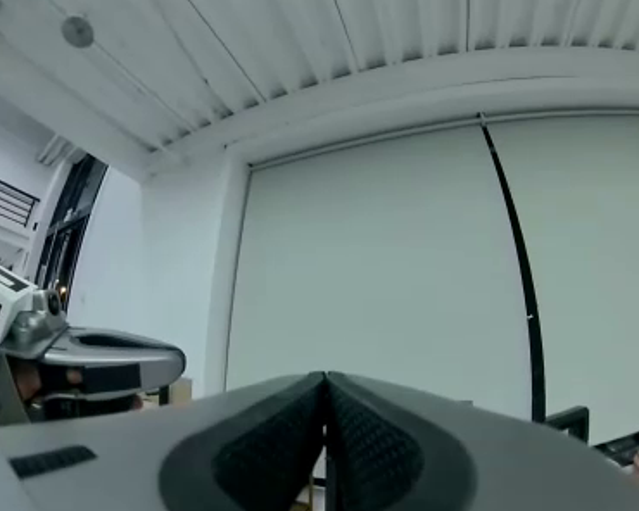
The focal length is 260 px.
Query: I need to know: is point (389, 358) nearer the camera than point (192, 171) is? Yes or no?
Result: Yes
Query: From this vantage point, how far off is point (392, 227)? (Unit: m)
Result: Approximately 1.47 meters
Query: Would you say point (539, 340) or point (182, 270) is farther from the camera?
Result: Point (182, 270)
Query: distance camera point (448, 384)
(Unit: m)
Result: Approximately 1.13 meters
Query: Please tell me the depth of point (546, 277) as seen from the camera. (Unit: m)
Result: Approximately 1.06 meters
